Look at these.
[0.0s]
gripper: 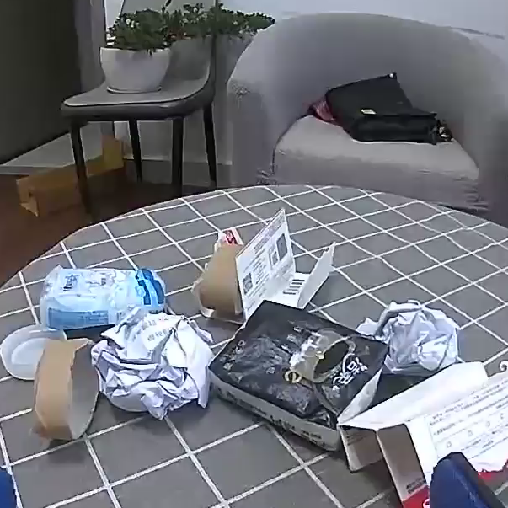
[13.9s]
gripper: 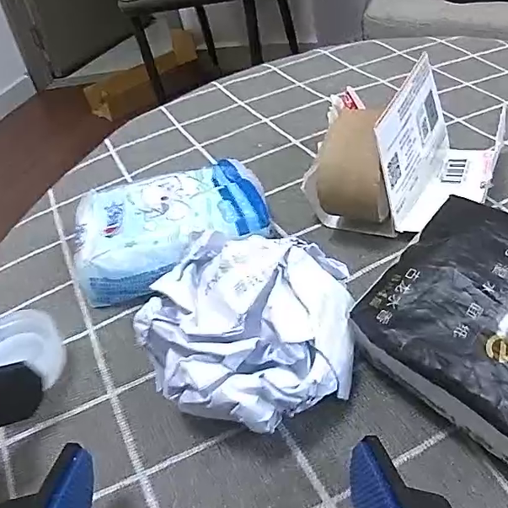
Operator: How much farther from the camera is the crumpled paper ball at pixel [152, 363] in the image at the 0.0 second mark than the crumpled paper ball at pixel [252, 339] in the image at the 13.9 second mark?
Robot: 115 millimeters
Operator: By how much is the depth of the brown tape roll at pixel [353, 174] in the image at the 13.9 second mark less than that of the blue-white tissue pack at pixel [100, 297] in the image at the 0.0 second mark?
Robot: 127 millimeters
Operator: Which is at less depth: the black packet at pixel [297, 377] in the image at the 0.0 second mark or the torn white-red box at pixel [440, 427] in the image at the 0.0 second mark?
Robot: the torn white-red box
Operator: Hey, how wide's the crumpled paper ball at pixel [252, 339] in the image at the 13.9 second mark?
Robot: 58 millimeters
